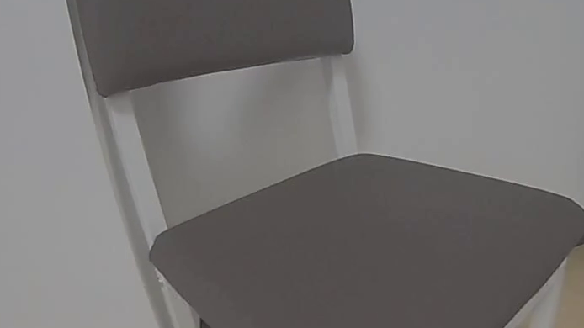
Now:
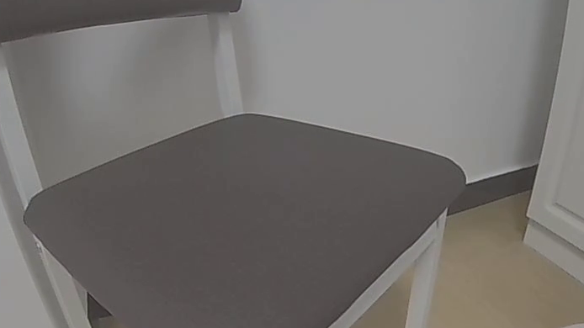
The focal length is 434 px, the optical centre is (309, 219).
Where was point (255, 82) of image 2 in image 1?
[369, 118]
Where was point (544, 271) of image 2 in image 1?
out of view
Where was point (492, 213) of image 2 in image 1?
out of view
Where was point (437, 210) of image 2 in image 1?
[560, 256]
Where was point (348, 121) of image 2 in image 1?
[459, 157]
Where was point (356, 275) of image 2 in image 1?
[483, 324]
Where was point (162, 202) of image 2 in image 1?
[286, 245]
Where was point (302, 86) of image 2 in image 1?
[413, 123]
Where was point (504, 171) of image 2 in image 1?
out of view
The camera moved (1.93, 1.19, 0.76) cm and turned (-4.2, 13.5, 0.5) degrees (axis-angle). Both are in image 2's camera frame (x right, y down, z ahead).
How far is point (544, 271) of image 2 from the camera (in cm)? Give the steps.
Match in image 1: out of view, so can't triangulate
Depth by eye ≈ 100.7 cm
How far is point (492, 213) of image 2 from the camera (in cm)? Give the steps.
Match in image 1: out of view, so can't triangulate
Depth by eye ≈ 125.3 cm
